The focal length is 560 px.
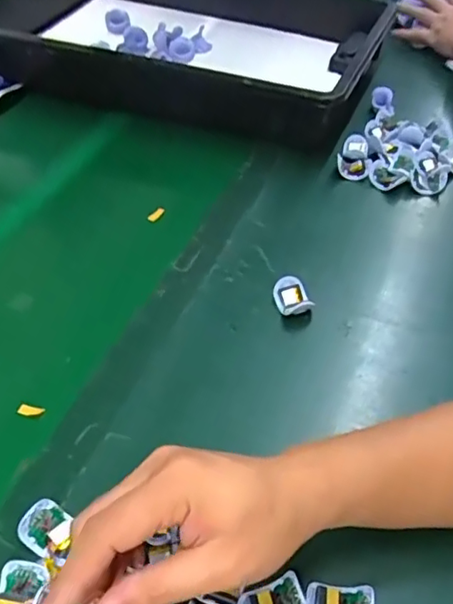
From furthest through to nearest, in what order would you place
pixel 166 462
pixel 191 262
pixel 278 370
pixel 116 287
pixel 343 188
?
1. pixel 116 287
2. pixel 343 188
3. pixel 191 262
4. pixel 278 370
5. pixel 166 462

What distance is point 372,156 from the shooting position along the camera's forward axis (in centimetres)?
69.9

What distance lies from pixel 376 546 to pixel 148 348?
10.05 inches

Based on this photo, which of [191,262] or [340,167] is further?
[340,167]

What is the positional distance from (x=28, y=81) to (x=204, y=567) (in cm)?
77.2

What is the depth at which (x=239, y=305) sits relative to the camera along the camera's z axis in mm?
543

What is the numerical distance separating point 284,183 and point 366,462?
42.2cm

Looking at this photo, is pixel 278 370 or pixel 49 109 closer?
pixel 278 370

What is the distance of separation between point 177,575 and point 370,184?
0.538 meters

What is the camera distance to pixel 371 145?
71.8 cm

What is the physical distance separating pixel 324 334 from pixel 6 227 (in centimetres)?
55.0

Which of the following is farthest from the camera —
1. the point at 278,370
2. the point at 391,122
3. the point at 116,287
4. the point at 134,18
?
the point at 134,18

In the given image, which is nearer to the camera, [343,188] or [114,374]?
[114,374]

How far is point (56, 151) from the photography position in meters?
0.922

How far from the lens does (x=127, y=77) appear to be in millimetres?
741

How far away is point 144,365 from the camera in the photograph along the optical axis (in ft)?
1.630

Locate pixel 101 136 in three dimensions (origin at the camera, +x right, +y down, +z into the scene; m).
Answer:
(-0.171, -0.227, 0.822)

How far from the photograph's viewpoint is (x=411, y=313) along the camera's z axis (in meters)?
0.519

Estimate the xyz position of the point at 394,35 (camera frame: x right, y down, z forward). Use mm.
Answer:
(284, -447, 968)

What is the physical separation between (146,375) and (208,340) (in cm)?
6.2

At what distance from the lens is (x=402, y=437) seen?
0.339 meters

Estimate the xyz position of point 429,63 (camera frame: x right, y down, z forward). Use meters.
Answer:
(0.326, -0.381, 0.911)

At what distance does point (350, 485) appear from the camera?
0.307 meters
